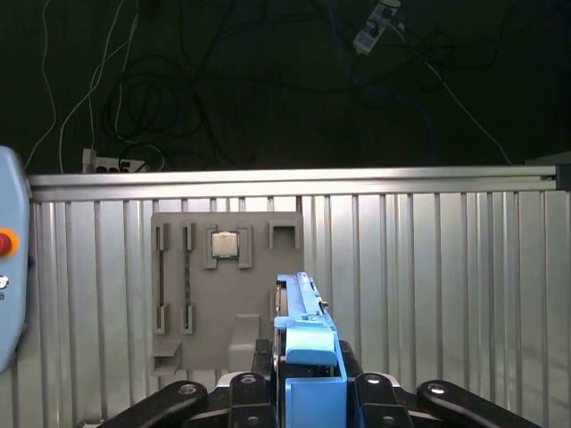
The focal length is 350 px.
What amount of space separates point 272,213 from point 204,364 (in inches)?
8.96

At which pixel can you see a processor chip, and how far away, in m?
(225, 243), 0.471 m

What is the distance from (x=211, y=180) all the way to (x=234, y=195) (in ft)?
0.122

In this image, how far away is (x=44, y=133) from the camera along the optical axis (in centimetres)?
129.2

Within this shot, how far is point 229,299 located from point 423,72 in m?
1.251

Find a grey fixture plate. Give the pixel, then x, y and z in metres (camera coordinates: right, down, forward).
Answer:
[223,285], at (-0.085, 0.091, 0.481)

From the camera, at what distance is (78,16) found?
4.228ft

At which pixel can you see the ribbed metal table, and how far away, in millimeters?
(428, 267), 508 millimeters

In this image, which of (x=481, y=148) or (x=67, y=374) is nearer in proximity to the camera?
(x=67, y=374)

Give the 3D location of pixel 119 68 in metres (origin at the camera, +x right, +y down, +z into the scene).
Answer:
(-0.618, -0.559, 1.298)

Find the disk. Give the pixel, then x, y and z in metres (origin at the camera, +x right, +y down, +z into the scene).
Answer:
(302,313), at (0.007, 0.040, 0.149)

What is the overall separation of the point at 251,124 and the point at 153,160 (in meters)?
0.384

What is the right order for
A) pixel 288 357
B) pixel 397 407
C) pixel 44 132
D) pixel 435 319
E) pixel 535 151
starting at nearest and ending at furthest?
pixel 397 407
pixel 288 357
pixel 435 319
pixel 44 132
pixel 535 151

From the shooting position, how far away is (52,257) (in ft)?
1.579

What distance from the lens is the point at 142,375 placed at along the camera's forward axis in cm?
49.0

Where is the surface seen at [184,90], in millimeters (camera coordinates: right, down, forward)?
(-377, -477, 1307)

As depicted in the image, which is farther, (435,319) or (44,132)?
(44,132)

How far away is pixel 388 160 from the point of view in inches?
53.20

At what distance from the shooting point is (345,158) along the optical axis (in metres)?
1.342

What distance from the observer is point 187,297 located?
47.4 cm

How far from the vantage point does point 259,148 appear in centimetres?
132.2
